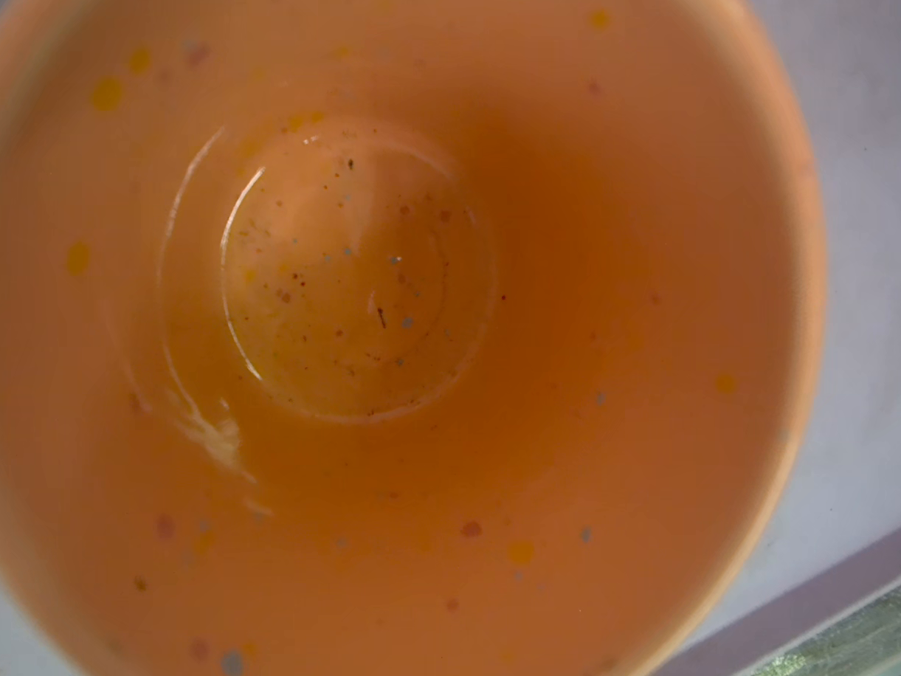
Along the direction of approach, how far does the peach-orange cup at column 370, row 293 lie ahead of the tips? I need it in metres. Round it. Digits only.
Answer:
0.05
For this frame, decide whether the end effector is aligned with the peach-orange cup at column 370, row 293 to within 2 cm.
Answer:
no
